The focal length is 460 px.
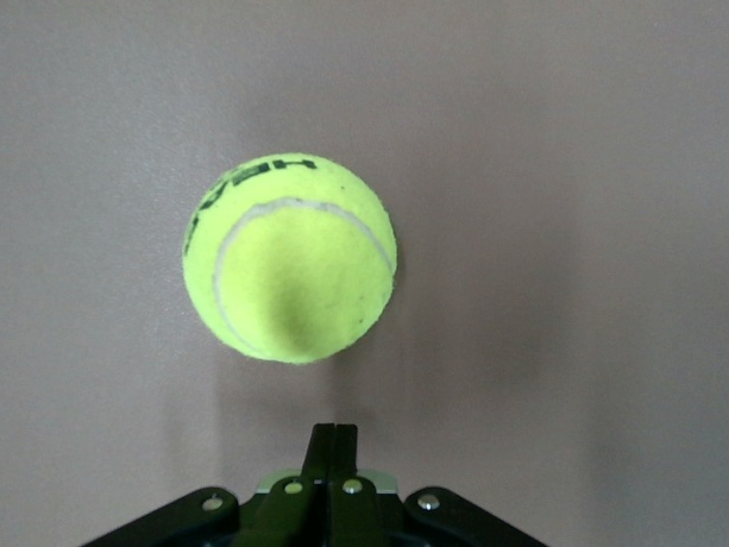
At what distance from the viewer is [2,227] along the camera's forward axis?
0.166 m

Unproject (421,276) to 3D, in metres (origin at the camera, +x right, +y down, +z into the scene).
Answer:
(0.023, 0.001, 0.185)

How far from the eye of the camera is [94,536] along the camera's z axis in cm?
17.5

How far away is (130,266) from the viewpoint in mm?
172

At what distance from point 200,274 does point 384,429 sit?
100 mm

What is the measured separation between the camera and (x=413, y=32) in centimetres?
18.0

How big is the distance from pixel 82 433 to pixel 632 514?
231 millimetres

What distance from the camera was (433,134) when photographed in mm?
182

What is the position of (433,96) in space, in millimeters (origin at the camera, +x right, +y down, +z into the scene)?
(27, -70, 182)

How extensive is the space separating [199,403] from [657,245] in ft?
0.655

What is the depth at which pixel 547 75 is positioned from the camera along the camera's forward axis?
0.186 meters

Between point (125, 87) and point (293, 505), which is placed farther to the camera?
point (125, 87)

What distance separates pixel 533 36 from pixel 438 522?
0.180m

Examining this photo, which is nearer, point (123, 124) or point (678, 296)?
point (123, 124)

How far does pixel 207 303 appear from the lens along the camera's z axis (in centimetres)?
13.3

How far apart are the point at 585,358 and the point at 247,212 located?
0.501 feet

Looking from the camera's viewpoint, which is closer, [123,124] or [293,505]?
[293,505]

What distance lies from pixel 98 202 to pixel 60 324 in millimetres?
47

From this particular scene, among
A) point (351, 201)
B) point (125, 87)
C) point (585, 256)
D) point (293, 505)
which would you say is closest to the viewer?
point (293, 505)

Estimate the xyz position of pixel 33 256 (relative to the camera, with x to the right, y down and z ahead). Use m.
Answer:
(-0.122, -0.006, 0.168)

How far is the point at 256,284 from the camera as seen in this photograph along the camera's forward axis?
0.410 ft

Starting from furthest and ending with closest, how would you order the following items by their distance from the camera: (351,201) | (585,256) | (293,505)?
1. (585,256)
2. (351,201)
3. (293,505)

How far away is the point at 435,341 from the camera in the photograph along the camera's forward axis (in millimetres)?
187
